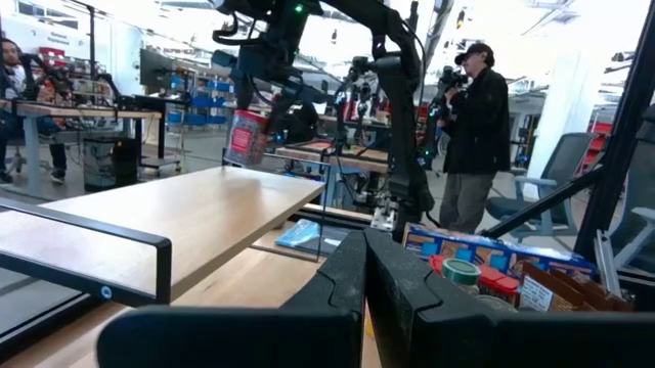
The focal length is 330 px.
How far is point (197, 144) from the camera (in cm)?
441.6
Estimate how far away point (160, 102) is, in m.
3.728
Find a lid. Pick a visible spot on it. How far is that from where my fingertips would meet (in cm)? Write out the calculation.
Where the fingertips would meet: pixel (360, 244), depth ≈ 11.0 cm
Lid: pixel (461, 271), depth ≈ 38.1 cm
Ahead = object depth − fingertip depth = 38.1 − 11.0 = 27.1 cm
Right of the fingertips ≈ 14.2 cm
Down from the fingertips ≈ 7.9 cm
Straight-line distance = √(ahead² + right² + down²) = √(27.1² + 14.2² + 7.9²) = 31.6 cm
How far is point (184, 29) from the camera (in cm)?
428.8
